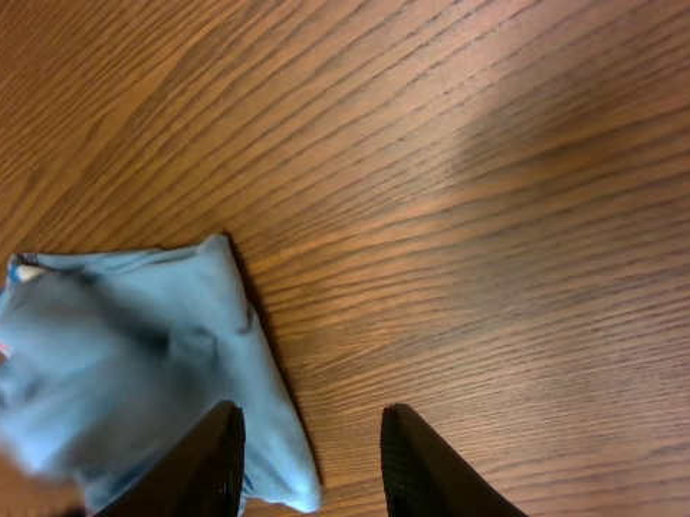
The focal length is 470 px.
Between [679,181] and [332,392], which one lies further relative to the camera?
[332,392]

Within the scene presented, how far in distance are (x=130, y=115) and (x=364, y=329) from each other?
186mm

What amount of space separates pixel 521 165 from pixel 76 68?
0.831 ft

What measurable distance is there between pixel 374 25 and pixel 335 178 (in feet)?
0.241

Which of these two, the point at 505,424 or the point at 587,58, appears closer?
the point at 587,58

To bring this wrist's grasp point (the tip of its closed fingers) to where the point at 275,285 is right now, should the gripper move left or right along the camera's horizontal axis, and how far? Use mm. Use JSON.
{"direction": "left", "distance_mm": 35}

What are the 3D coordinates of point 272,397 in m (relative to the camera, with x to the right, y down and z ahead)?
(-0.046, 0.087, 0.289)

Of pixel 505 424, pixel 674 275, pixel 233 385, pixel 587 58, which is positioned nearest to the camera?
pixel 587 58

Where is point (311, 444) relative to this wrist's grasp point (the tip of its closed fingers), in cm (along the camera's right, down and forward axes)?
(-1.7, 9.4, 22.7)

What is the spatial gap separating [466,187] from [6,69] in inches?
11.51

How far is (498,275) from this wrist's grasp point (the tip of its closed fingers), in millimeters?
165

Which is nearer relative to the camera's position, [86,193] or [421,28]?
[421,28]

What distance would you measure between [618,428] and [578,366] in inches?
1.59

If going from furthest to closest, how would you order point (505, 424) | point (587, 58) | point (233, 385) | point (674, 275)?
point (233, 385), point (505, 424), point (674, 275), point (587, 58)

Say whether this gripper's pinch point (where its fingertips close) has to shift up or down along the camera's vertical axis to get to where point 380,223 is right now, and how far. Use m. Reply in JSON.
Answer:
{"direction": "up", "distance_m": 0.053}

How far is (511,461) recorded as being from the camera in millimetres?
275

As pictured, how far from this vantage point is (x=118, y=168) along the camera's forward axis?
28.2 cm

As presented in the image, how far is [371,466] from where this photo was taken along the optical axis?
311 mm

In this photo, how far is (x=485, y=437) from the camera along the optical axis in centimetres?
27.4

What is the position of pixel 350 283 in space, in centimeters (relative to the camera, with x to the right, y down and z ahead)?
(0.2, 1.4, 26.3)

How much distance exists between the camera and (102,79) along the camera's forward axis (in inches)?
10.28

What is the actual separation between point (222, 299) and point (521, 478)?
20.3 centimetres

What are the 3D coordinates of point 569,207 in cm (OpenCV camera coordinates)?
(9.9, -2.3, 21.3)

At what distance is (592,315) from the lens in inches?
9.00

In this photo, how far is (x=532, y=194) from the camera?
216 mm

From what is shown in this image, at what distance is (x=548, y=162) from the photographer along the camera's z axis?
0.209m

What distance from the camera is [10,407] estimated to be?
0.820ft
